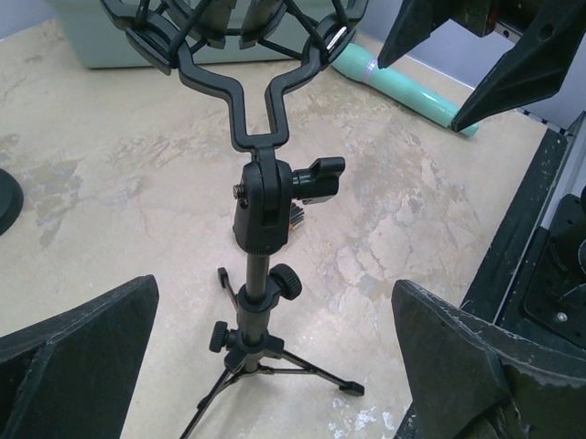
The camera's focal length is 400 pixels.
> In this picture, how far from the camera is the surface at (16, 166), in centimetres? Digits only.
44
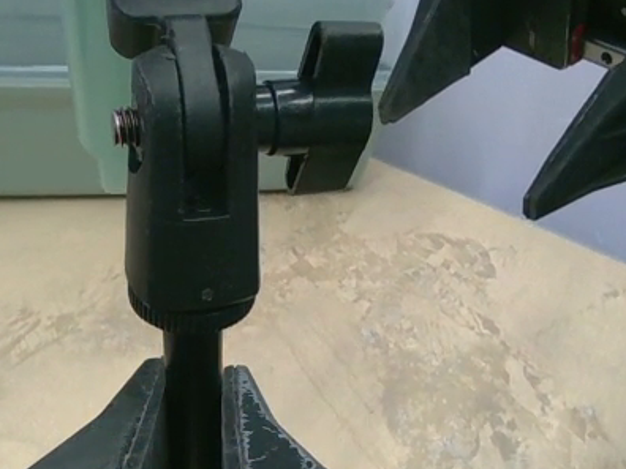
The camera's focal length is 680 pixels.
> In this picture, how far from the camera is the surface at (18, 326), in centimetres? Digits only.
43
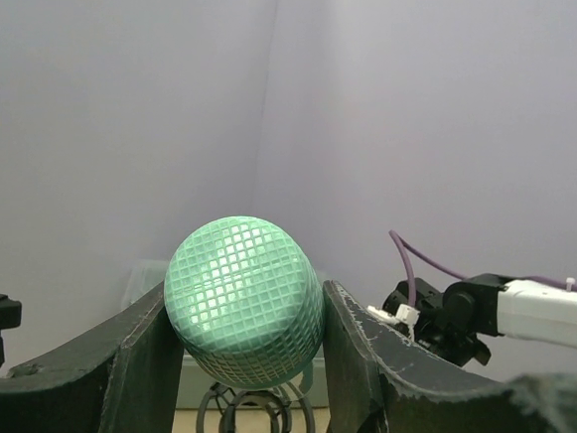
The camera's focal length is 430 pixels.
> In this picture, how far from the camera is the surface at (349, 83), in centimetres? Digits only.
87
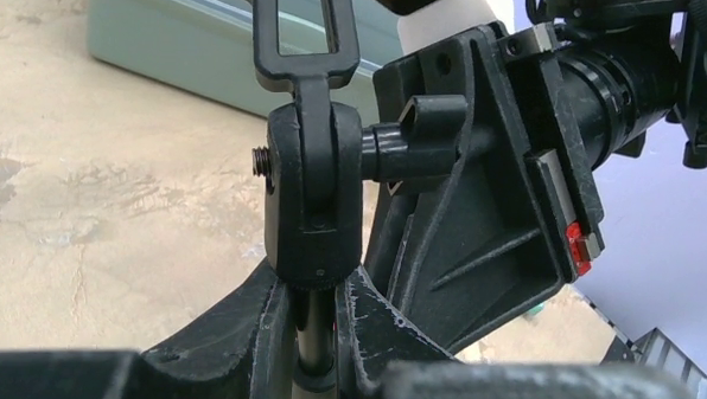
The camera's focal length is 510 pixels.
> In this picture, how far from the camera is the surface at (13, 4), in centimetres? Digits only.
52
